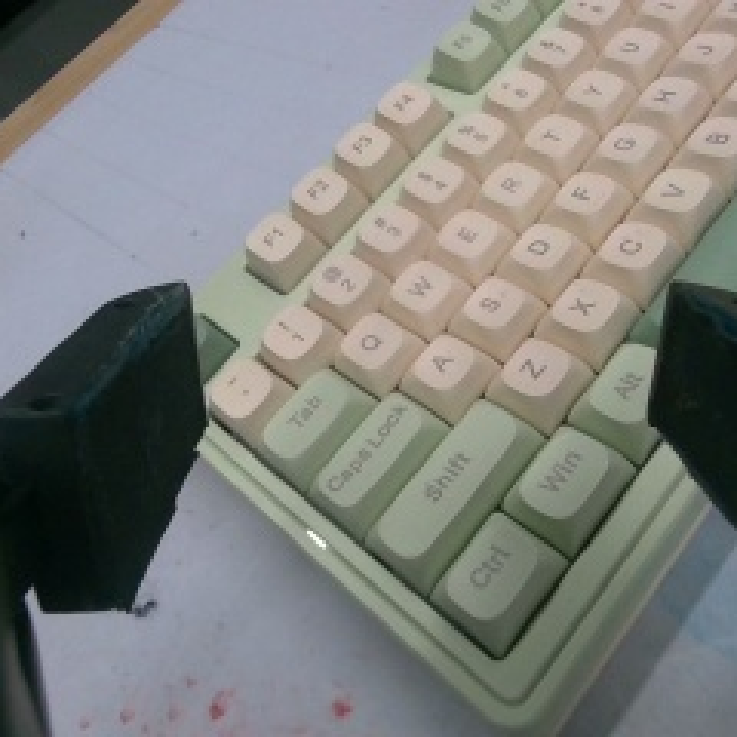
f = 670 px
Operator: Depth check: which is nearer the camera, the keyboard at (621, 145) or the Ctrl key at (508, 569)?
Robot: The Ctrl key
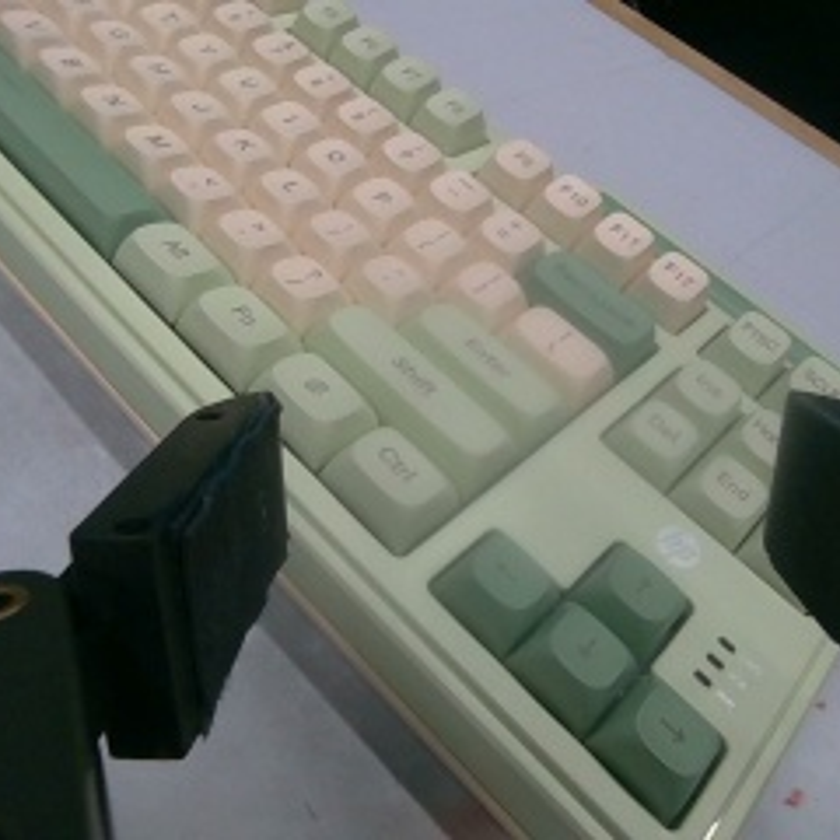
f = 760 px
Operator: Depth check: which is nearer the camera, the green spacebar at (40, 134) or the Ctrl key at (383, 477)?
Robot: The Ctrl key
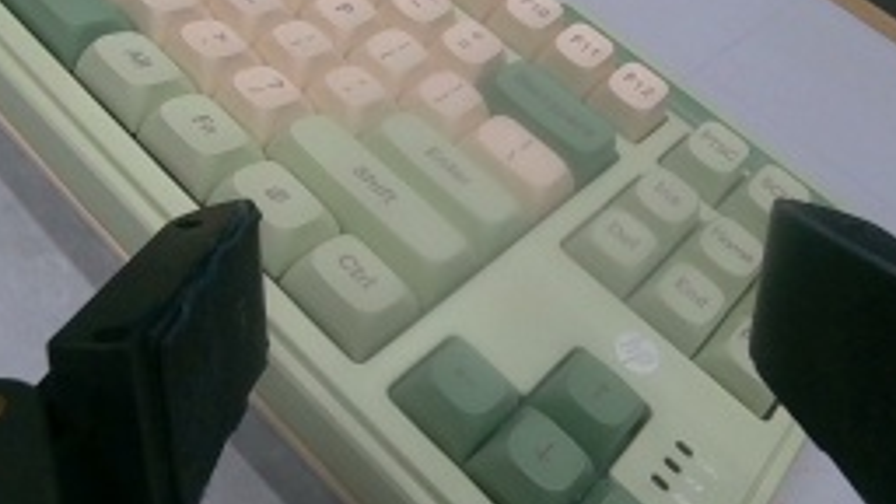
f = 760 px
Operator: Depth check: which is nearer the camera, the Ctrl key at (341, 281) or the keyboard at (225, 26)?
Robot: The Ctrl key
